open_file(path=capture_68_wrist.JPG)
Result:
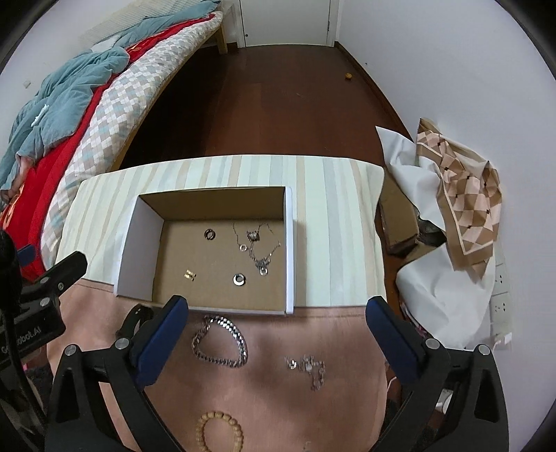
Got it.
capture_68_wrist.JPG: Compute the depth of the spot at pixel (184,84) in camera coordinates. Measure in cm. 119.1
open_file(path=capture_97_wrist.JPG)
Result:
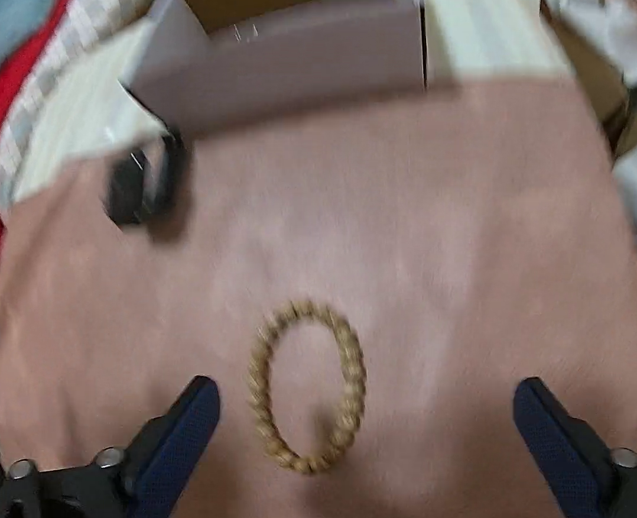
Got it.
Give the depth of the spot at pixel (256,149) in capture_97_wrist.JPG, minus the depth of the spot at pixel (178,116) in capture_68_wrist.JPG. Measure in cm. -80.3
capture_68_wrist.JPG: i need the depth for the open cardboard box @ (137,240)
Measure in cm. 21.2
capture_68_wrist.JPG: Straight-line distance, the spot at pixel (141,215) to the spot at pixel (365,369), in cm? 31.9
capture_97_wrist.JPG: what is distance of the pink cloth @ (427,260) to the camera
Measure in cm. 17.3
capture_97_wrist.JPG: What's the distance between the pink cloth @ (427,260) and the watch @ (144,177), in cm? 16.4
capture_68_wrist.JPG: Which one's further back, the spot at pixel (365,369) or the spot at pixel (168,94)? spot at pixel (168,94)
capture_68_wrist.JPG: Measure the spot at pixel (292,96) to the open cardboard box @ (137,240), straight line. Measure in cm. 120.6
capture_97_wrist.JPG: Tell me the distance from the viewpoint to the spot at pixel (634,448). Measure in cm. 11.3
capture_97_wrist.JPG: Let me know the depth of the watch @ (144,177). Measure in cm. 19.1
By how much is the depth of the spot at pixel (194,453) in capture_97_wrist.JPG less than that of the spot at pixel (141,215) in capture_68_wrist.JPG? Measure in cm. 13.1
